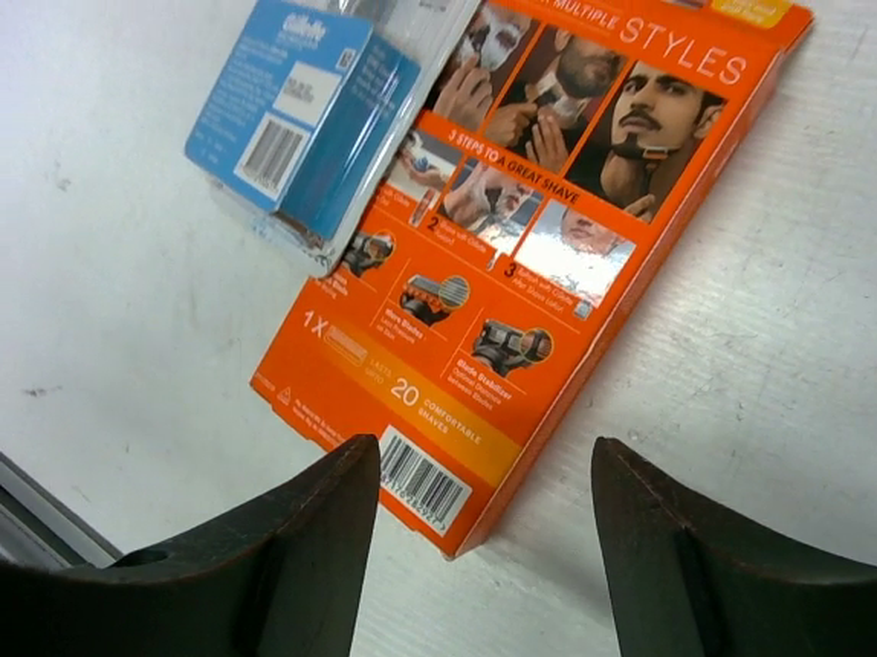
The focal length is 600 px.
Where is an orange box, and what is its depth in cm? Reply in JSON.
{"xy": [578, 129], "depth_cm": 18.1}
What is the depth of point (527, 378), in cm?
18.0
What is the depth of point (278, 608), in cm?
8.1
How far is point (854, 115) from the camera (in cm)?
17.5
